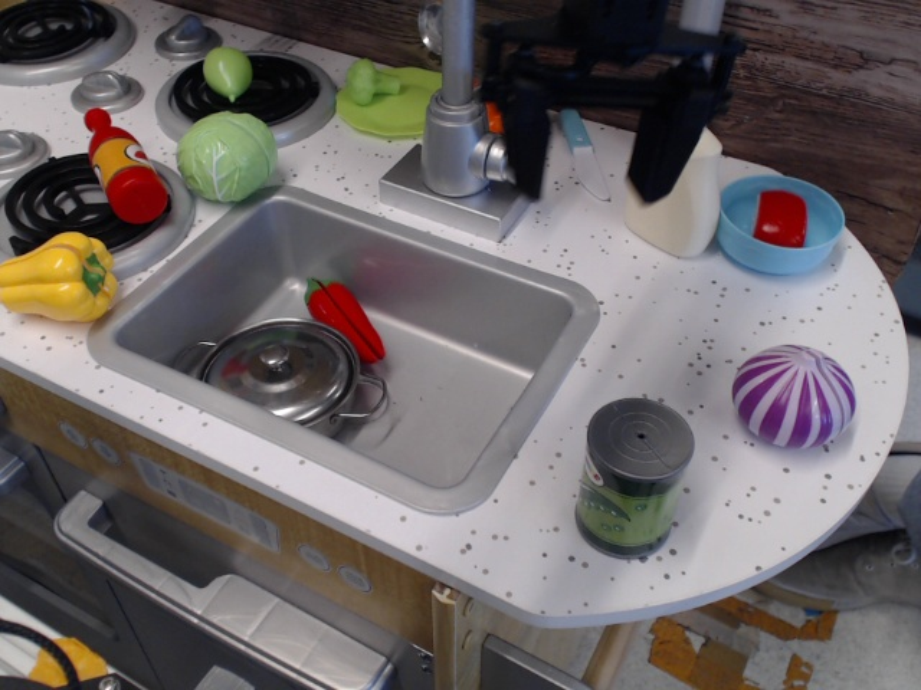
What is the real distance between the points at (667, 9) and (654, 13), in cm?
0.5
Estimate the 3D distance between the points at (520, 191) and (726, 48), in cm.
9.6
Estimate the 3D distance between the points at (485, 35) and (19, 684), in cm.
26.9
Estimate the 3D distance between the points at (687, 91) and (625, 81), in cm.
2.4
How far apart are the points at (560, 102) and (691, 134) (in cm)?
5.5
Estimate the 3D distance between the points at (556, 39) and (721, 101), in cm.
7.7
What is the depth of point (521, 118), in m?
0.334
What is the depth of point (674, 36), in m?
0.339
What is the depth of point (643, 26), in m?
0.321
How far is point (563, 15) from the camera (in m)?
0.346
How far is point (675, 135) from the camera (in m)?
0.349
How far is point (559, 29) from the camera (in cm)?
33.3
